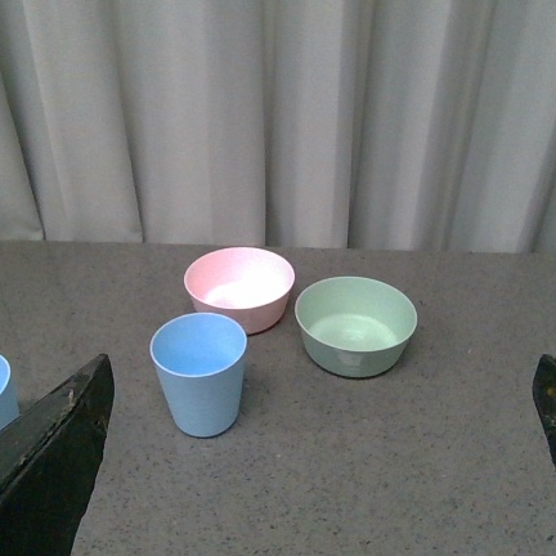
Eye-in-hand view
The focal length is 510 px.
Q1. If we only count the gripper's forward direction, how far is the blue cup at x=197, y=350 from the fingertips? In centimeters, please.
A1. 27.3

Q2. Find the left/right offset of the blue cup at x=197, y=350 relative to the tips of the gripper. In centimeters, please. Positive means right.
A2. -7.4

